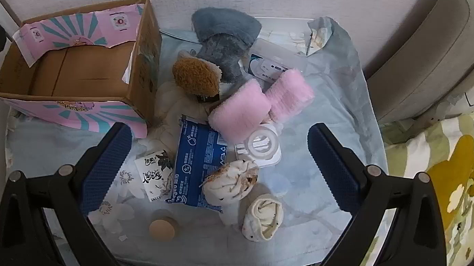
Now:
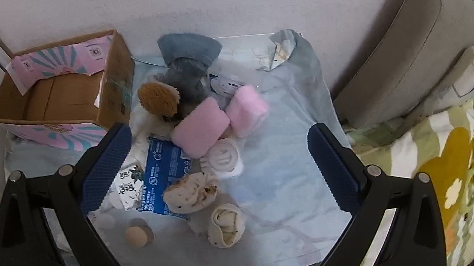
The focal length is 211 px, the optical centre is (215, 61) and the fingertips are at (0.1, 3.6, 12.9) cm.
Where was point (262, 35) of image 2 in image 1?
[301, 19]
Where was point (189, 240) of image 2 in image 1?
[218, 233]
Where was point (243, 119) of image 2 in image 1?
[285, 104]
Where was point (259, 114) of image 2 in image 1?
[305, 99]
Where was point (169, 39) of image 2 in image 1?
[207, 13]
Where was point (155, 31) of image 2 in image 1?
[190, 3]
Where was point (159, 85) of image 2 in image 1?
[201, 61]
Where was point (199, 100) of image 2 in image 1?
[239, 81]
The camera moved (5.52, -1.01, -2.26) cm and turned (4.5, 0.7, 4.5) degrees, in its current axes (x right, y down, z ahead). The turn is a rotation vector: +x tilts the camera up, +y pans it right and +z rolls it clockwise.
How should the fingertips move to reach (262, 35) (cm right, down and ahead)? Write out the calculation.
Same point in image 1: (301, 19)
Lens distortion: too large to triangulate
Depth: about 36.7 cm
Right of the camera: about 8.4 cm
Down from the camera: about -4.7 cm
From the fingertips = (right, down, depth) - fingertips = (8.4, -4.7, 36.7) - (0.1, 3.6, 12.9) = (8.3, -8.3, 23.8) cm
Between the fingers? no
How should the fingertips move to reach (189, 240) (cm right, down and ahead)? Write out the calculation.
Same point in image 1: (218, 233)
Lens distortion: too large to triangulate
Depth: about 21.1 cm
Right of the camera: about -3.6 cm
Down from the camera: about 24.6 cm
From the fingertips = (right, down, depth) - fingertips = (-3.6, 24.6, 21.1) - (0.1, 3.6, 12.9) = (-3.7, 21.0, 8.2) cm
Between the fingers? no
